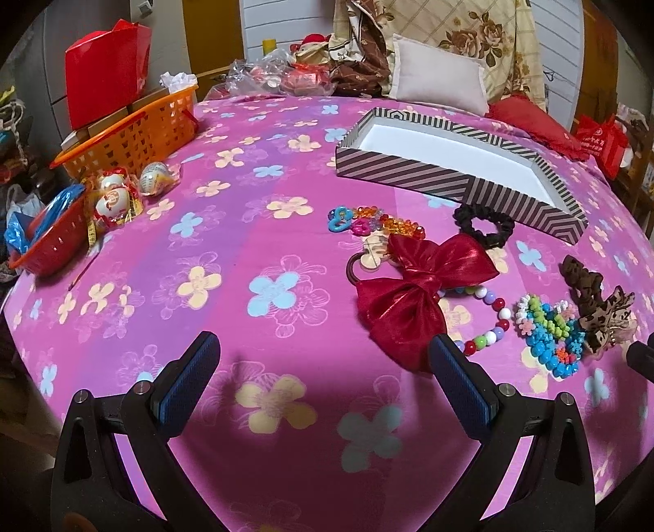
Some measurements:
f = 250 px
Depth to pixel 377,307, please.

14.4 centimeters

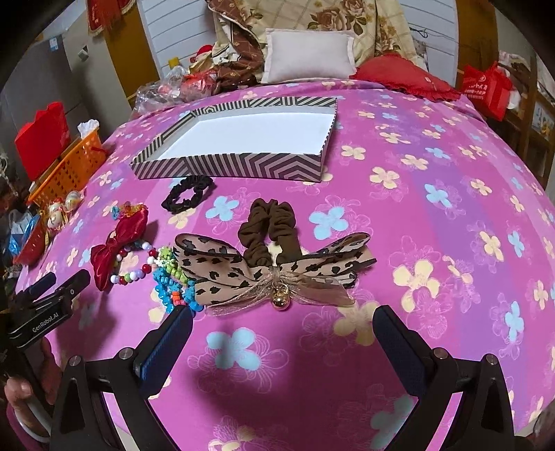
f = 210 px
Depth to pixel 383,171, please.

23.2 centimeters

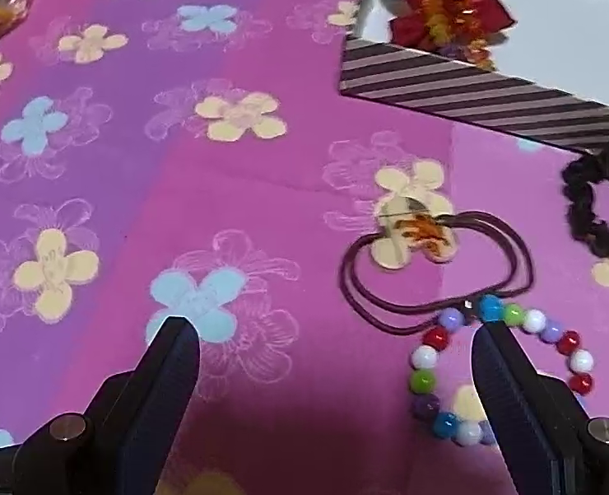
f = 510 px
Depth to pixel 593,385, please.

17.6 centimeters

